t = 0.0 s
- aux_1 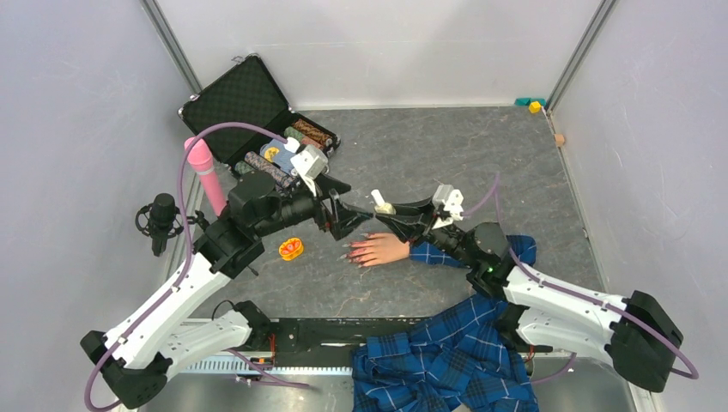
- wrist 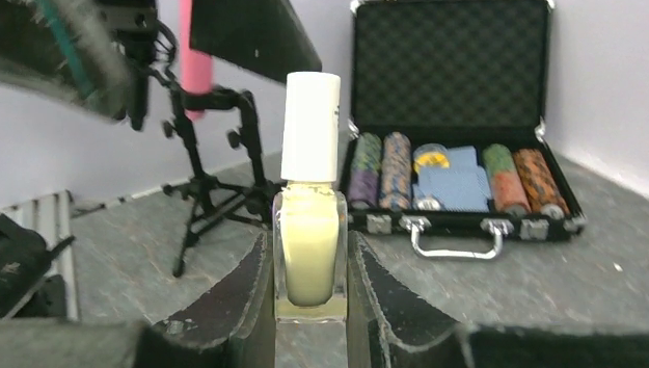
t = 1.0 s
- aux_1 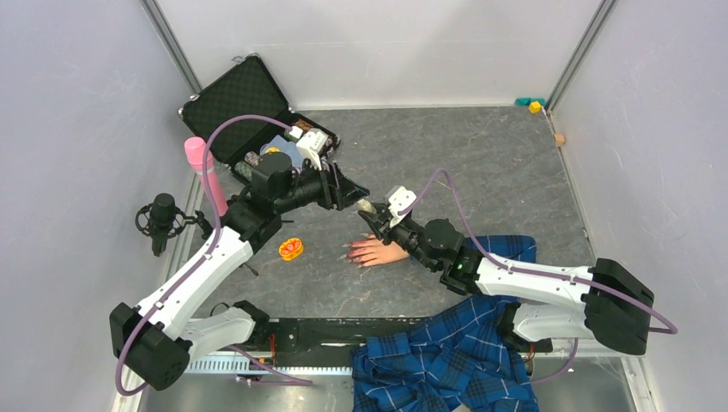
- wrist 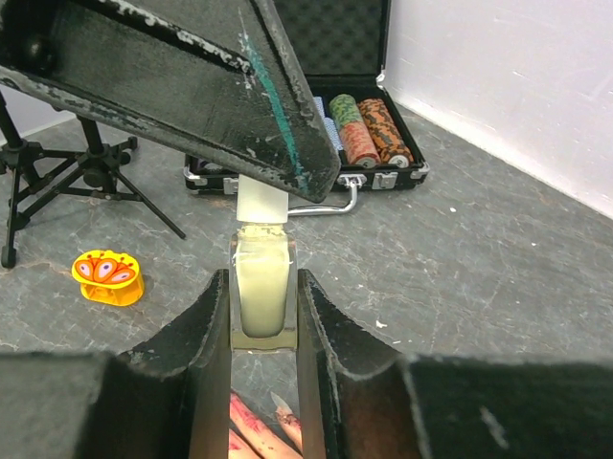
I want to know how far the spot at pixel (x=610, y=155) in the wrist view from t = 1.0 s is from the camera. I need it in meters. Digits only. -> 0.555
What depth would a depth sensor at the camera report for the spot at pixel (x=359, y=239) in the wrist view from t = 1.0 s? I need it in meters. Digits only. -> 0.482
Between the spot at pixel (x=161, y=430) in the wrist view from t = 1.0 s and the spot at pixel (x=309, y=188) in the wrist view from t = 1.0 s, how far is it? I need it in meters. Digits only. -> 0.071
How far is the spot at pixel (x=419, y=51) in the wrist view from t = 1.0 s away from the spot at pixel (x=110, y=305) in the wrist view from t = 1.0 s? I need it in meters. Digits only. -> 0.572
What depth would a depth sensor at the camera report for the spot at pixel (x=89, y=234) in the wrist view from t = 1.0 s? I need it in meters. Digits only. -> 0.436
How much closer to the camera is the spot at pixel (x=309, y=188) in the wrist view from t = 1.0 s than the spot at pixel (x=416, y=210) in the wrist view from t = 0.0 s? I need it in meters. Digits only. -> 0.441
